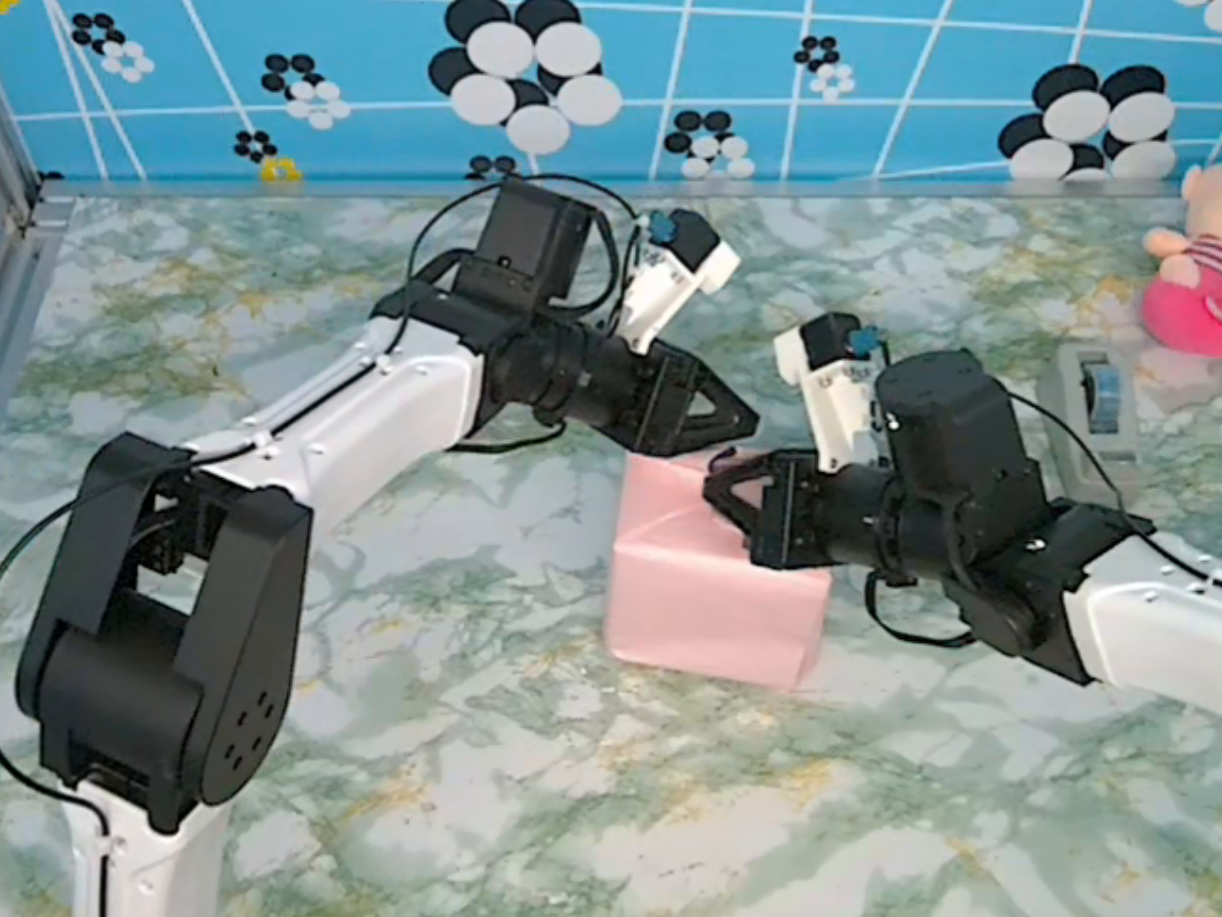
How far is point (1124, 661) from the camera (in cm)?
62.7
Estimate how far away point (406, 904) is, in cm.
85.1
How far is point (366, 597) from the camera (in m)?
0.985
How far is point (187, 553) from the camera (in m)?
0.576
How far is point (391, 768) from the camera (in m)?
0.903
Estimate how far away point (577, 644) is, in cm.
95.8
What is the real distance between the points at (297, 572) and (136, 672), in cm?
7.1
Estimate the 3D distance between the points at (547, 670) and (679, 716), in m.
0.094
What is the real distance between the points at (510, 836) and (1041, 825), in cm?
33.7
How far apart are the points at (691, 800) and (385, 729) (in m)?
0.206
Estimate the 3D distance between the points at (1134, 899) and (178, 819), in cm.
60.0
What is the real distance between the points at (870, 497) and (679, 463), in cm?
13.3
